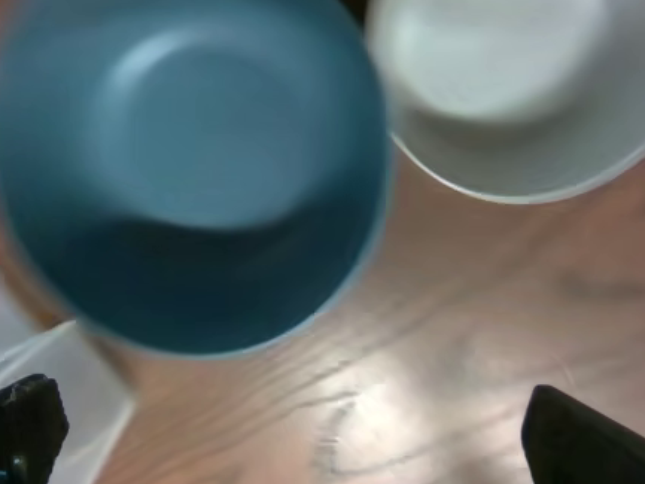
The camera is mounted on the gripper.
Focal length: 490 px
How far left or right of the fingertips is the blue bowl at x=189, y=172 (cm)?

left by 5.1 cm

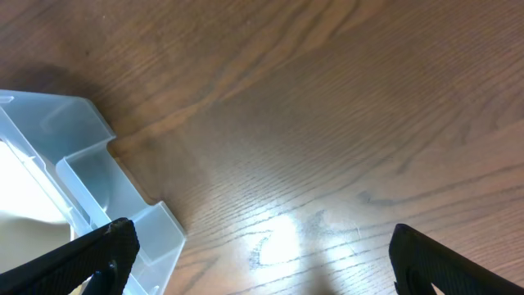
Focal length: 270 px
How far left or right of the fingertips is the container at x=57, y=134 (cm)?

left by 21.0 cm

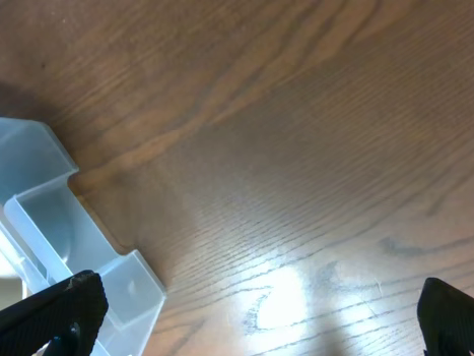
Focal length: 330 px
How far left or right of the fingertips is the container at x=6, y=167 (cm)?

left by 21.3 cm

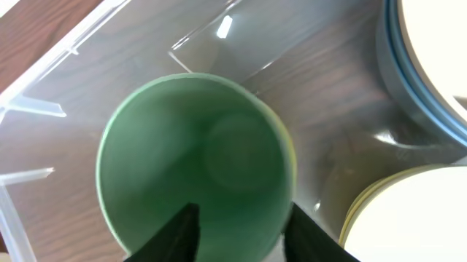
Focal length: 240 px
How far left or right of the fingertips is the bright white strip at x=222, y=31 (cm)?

left by 1.1 cm

